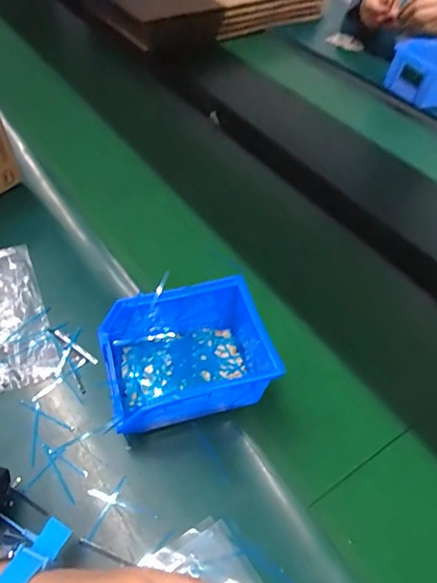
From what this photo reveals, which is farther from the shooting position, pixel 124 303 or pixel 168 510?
pixel 124 303

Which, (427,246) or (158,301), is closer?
(158,301)

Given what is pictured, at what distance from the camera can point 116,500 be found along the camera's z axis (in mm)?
310

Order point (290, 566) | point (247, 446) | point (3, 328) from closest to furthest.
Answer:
point (290, 566), point (247, 446), point (3, 328)

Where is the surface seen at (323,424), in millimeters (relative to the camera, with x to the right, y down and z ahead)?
(103, 135, 404)

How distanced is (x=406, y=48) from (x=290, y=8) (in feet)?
1.221

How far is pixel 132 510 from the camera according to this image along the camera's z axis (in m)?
0.307

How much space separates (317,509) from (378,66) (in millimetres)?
970

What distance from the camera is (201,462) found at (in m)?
0.334

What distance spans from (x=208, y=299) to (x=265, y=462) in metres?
0.154

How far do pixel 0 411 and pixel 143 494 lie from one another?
0.512ft

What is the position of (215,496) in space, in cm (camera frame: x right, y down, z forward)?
(-0.3, 17.0, 31.8)

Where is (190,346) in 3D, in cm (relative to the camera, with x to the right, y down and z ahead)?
(-2.9, 5.6, 38.8)

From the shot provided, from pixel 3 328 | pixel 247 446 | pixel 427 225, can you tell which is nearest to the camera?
pixel 247 446

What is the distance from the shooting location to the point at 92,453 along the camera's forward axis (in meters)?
0.331

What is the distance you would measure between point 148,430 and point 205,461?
5.7 cm

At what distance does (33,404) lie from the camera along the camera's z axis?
0.356 m

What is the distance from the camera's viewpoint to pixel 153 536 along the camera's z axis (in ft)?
0.968

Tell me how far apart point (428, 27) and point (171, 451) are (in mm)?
971

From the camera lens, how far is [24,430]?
0.337 meters

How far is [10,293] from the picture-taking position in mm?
436

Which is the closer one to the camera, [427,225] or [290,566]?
[290,566]

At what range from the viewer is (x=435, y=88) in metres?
0.790
